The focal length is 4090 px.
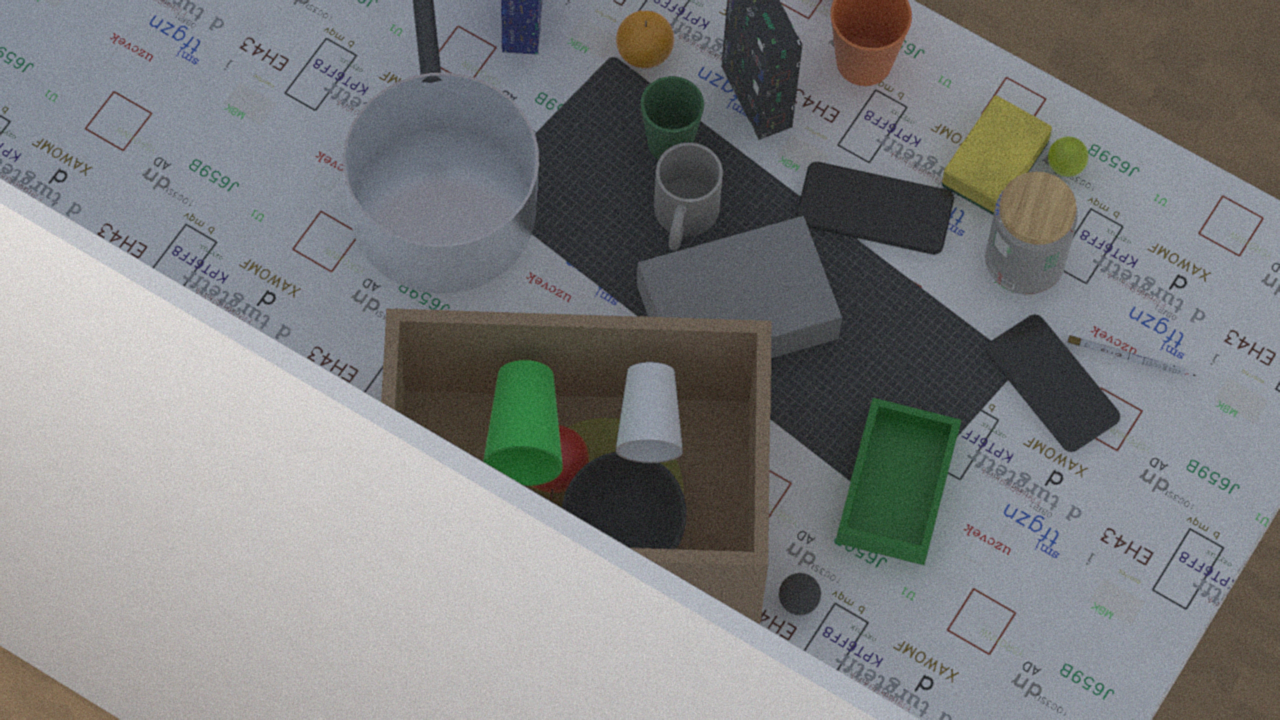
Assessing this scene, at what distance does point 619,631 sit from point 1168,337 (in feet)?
2.806

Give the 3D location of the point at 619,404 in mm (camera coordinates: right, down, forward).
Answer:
(-21, 45, 4179)

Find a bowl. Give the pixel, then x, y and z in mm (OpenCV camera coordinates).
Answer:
(629, 502), at (-11, 143, 4101)

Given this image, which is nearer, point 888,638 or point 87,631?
point 888,638

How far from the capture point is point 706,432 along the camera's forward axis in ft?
13.676

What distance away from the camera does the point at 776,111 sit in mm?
4269

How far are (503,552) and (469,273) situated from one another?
61.0cm

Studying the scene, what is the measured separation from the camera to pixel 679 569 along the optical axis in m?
3.944

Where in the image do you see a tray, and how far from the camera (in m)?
[898, 481], 4.151 m

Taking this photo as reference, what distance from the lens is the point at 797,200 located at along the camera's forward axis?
428.5cm

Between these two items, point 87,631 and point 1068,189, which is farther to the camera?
point 87,631

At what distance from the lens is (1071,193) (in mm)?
4151

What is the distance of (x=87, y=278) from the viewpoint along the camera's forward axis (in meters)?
3.674

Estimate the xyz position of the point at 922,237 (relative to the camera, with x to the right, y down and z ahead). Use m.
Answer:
(0.294, -0.128, 4.261)

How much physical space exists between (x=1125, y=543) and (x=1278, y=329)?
0.295 metres

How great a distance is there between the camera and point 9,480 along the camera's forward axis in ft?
14.268

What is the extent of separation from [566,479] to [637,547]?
0.100m

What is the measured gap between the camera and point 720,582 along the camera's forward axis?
13.032 feet

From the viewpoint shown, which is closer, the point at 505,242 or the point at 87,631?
the point at 505,242
